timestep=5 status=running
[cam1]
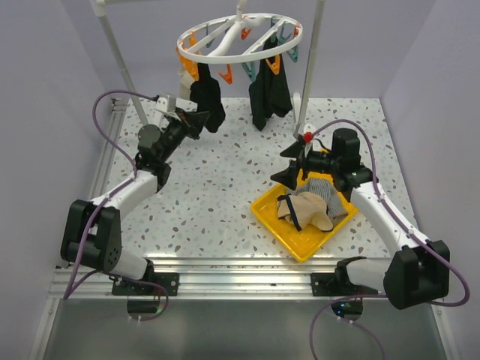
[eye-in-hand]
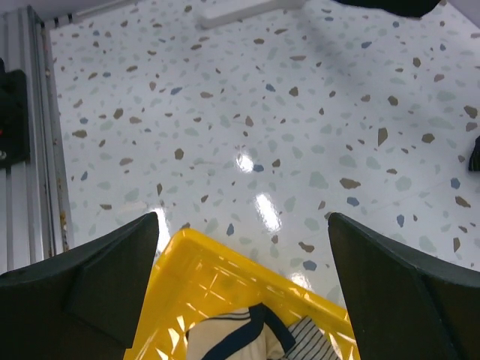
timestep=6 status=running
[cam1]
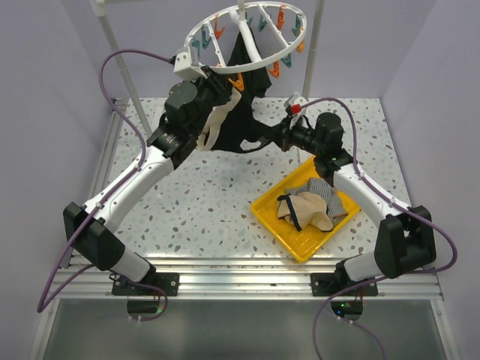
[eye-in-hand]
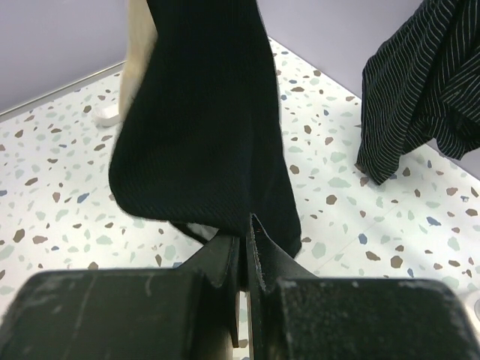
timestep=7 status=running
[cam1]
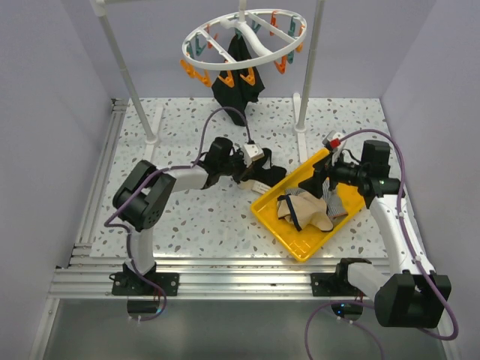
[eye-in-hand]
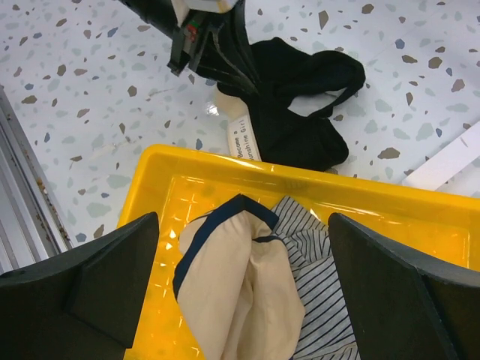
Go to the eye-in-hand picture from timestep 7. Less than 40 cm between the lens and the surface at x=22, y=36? no
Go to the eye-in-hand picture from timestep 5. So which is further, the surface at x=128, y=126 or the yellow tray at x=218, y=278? surface at x=128, y=126
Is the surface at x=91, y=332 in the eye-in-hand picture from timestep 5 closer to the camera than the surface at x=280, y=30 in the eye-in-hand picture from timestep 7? yes
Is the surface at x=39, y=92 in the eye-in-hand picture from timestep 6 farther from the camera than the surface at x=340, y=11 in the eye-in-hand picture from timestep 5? yes
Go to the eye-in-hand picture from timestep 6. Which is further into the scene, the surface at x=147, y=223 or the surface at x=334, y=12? surface at x=334, y=12
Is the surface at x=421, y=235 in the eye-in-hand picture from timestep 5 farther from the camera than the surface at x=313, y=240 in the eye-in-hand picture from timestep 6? no
